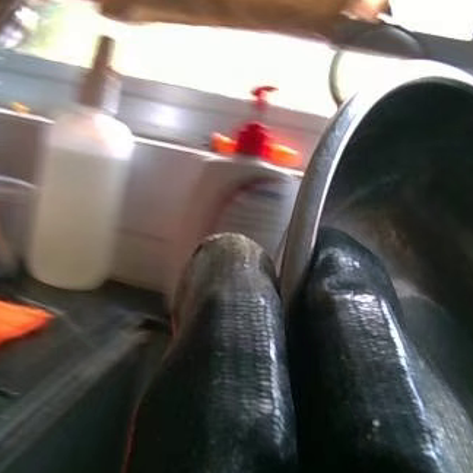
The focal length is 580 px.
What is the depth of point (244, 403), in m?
0.06
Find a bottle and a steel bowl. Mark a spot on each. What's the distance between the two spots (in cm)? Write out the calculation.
Bottle: at (88, 143), depth: about 46.3 cm
Steel bowl: at (425, 168), depth: about 17.7 cm
Difference in the image plane: about 18.4 cm
Depth difference = 46.3 - 17.7 = 28.6 cm
Total distance = sqrt(difference in the image plane^2 + depth difference^2) = sqrt(18.4^2 + 28.6^2) = 34.0 cm
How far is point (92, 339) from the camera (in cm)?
39.3
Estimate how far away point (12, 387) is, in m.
0.30
